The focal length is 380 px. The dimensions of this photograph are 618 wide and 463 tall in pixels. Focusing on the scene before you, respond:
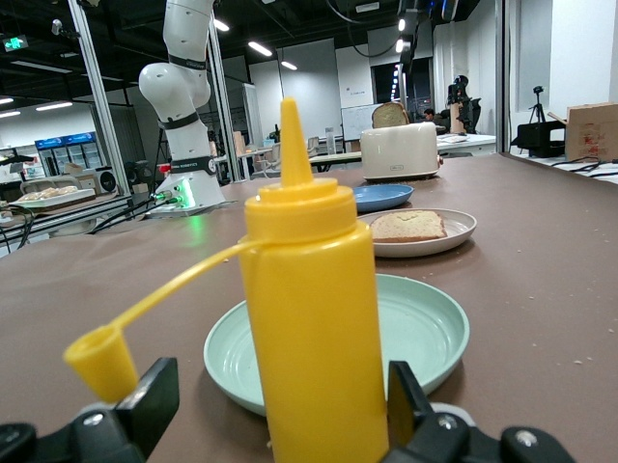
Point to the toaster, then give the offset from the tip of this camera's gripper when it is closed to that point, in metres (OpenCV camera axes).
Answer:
[399,149], offset (0.273, -0.312, 0.952)

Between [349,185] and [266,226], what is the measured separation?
3.530 feet

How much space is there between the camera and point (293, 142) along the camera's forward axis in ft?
0.396

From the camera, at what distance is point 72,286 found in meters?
0.535

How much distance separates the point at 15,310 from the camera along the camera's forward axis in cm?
47.3

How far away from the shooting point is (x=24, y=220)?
1459mm

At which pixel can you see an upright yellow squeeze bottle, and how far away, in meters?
(310, 317), 0.113 meters

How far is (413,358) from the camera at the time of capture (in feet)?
0.863

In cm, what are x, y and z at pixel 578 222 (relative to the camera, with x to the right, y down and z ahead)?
(38.6, -1.6, 53.4)

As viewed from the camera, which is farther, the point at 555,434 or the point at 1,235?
the point at 1,235

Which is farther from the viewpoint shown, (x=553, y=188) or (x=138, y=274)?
(x=553, y=188)

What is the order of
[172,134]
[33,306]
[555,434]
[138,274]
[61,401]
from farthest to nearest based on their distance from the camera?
[172,134]
[138,274]
[33,306]
[61,401]
[555,434]

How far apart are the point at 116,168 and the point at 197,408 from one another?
201.0 cm

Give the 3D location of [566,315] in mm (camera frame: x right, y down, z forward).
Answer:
(209, 68, 303)

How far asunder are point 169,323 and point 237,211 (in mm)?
607

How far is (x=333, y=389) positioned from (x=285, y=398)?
0.057 feet

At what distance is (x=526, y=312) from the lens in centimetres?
31.8

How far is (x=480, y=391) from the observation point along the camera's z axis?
0.761ft

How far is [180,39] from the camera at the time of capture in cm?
94.0
